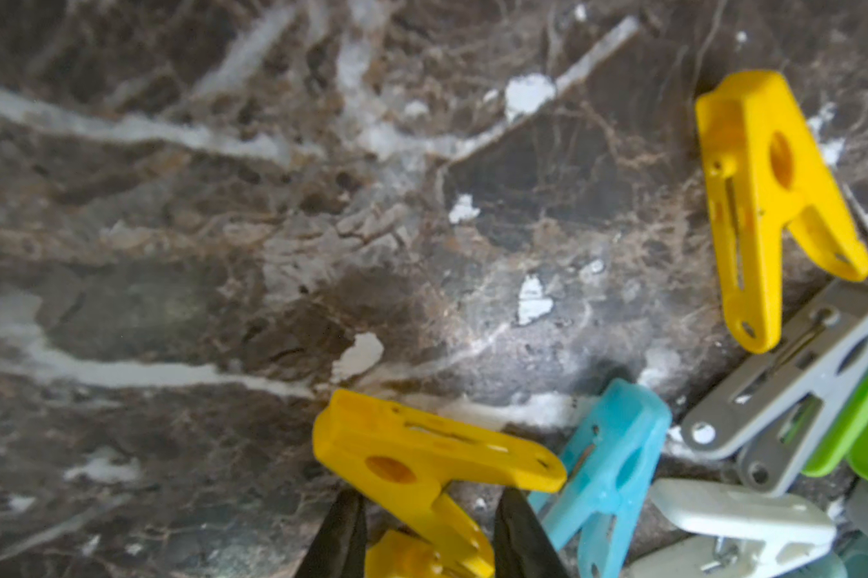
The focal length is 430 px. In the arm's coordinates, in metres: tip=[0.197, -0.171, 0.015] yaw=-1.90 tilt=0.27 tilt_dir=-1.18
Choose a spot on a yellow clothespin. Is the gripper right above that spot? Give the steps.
Yellow clothespin: pixel (396, 449)
Spot straight below the gripper: (427, 515)
Error right in the picture: about -0.007 m
Error up in the picture: about 0.021 m
Picture right, in the arm's axes = (cos(yaw), sin(yaw)) = (cos(-1.90), sin(-1.90)) = (-0.323, -0.946)
Picture up, in the arm's axes = (-sin(yaw), cos(yaw)) = (0.946, -0.323)
Move = error right * picture right + error up * picture up = -0.007 * (-0.323, -0.946) + 0.021 * (0.946, -0.323) = (0.022, 0.000) m
Goal = tip + move = (0.197, -0.171) + (0.022, 0.000) = (0.219, -0.171) m
Distance to move = sqrt(0.022^2 + 0.000^2) = 0.022 m
Lined up (within 0.02 m)? 0.022 >= 0.02, so no
